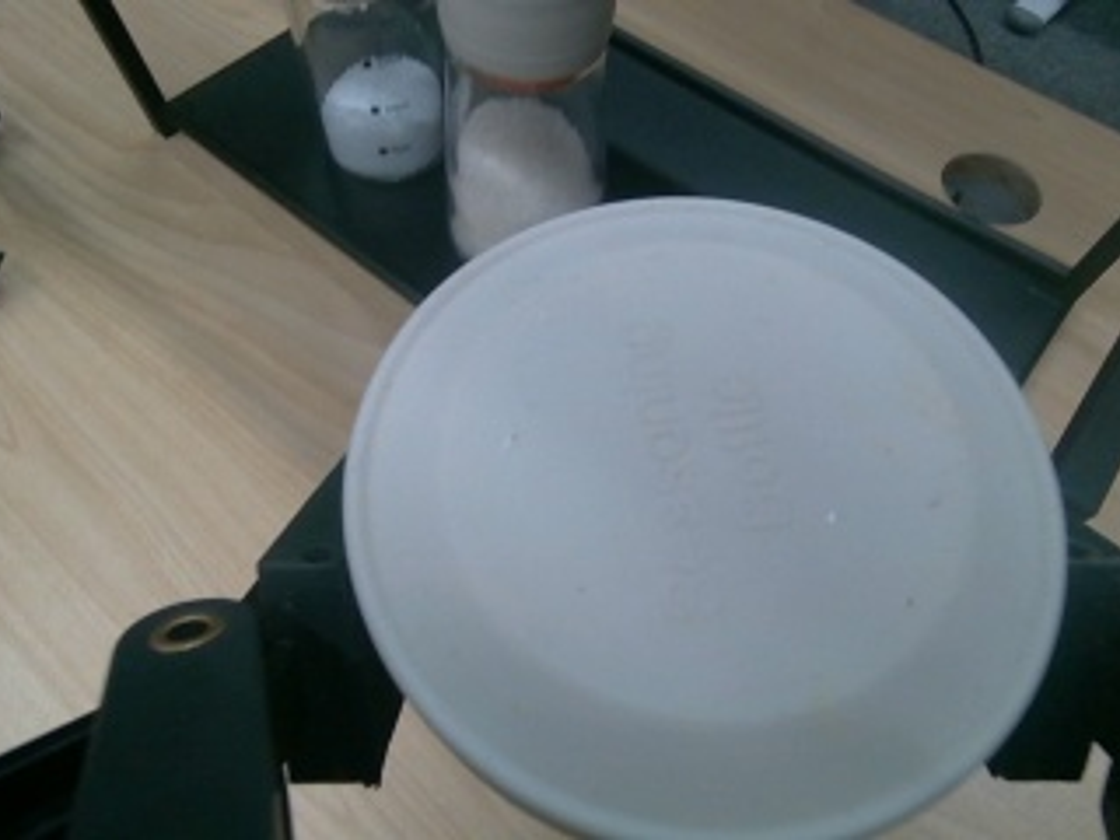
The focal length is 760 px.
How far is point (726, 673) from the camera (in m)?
0.064
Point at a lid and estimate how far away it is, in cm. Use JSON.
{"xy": [708, 526], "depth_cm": 7.0}
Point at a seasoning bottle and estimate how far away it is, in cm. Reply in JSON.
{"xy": [526, 43], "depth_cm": 23.1}
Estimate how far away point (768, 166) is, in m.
0.385
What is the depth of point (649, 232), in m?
0.085
